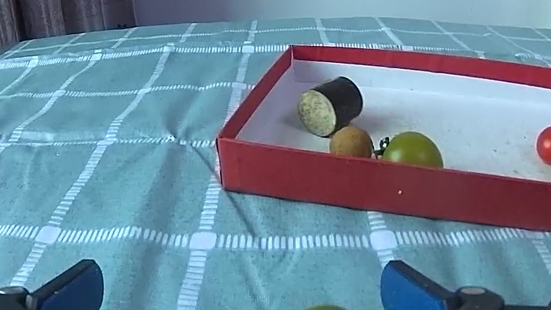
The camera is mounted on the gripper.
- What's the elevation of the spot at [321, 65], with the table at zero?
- 1.8 cm.
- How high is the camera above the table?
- 14.9 cm.
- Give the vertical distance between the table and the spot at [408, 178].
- 2.6 cm.
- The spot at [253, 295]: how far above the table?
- 0.0 cm.
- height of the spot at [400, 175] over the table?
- 2.8 cm.
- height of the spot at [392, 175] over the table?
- 2.7 cm.
